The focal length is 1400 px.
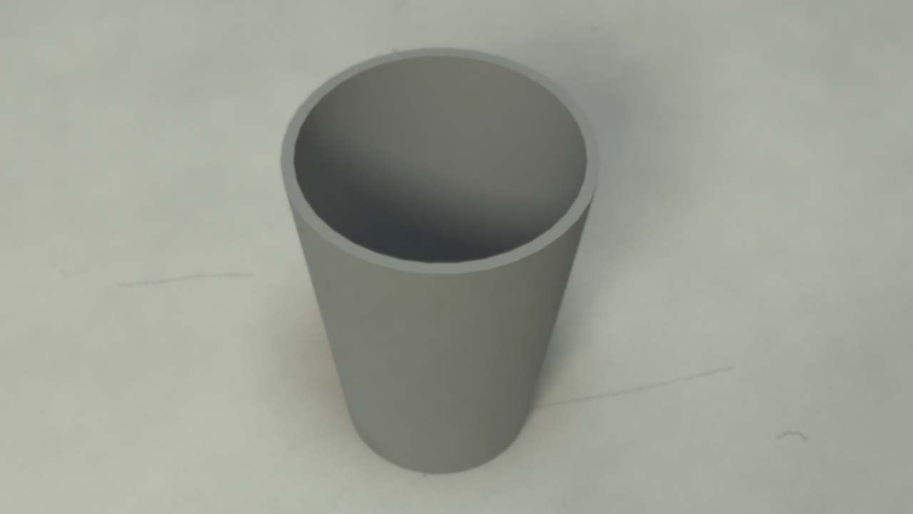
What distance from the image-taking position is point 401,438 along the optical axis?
1.193 feet

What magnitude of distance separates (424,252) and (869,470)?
13.4cm

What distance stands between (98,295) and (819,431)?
212 millimetres

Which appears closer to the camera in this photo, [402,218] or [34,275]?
[402,218]

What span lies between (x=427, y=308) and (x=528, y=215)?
6.4 cm

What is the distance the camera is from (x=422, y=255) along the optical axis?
387 millimetres

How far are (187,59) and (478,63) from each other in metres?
0.174

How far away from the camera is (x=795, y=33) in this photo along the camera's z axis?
1.638 feet

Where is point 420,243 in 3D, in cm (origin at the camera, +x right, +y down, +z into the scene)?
(-1.0, -0.4, 38.4)

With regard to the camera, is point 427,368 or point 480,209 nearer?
point 427,368

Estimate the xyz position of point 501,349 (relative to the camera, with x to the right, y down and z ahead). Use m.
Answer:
(0.011, 0.022, 0.330)

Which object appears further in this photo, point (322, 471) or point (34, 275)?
point (34, 275)

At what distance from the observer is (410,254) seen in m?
0.386

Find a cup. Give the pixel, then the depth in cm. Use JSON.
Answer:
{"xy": [439, 198], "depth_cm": 37.4}

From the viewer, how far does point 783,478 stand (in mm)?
378

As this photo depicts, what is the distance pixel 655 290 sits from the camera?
42.0 centimetres

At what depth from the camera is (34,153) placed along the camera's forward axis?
45.5cm

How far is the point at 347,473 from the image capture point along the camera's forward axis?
377 mm
